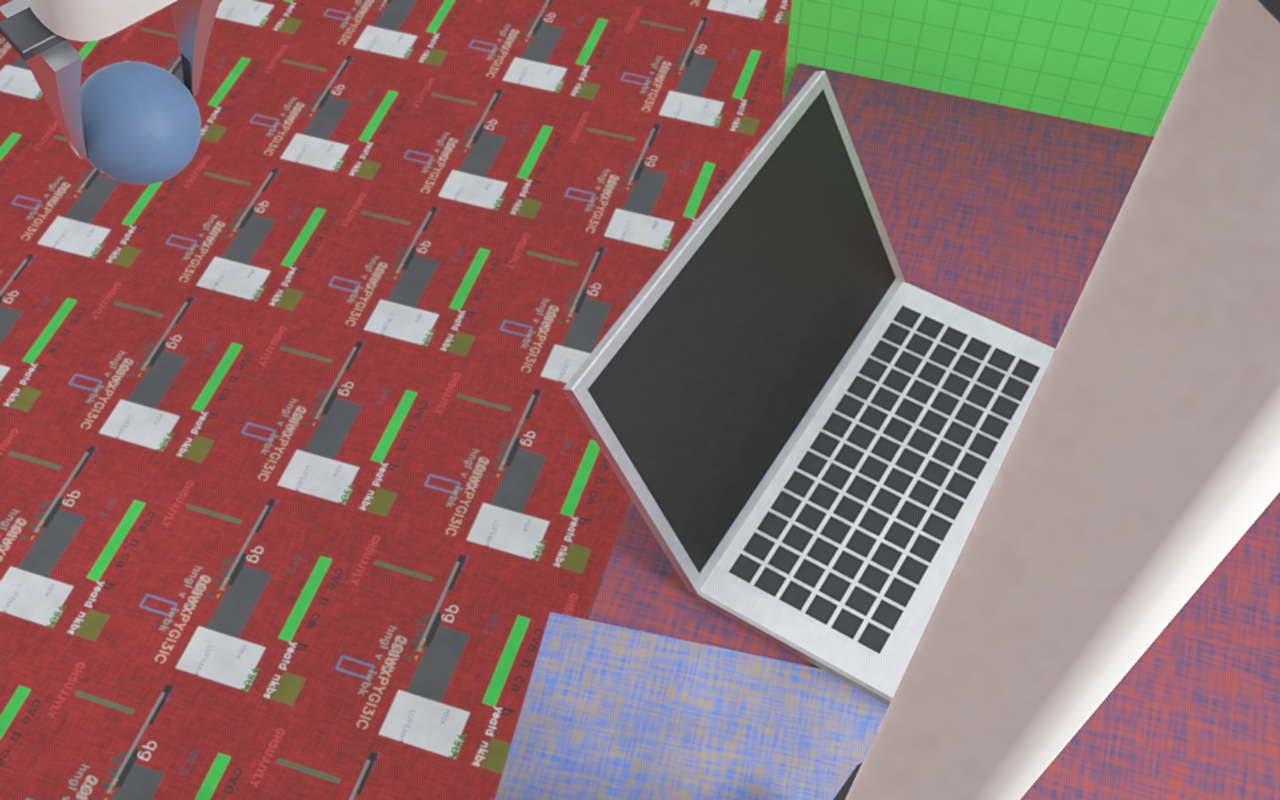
Of the two, the laptop @ 807,408 and the ball @ 138,122, which one is farther back? Reply in plain English.
Between the laptop @ 807,408 and the ball @ 138,122, the object deeper in the scene is the laptop.
Can you estimate how wide the ball @ 138,122 actually is in m? No need to be exact. Reply in plain English.
The breadth of the ball @ 138,122 is about 0.05 m.
how far between the laptop @ 807,408 and the ball @ 138,122
Report lengths in m. No need to be exact. Reply in plain English.
The 3D distance between the laptop @ 807,408 and the ball @ 138,122 comes to 0.50 m.
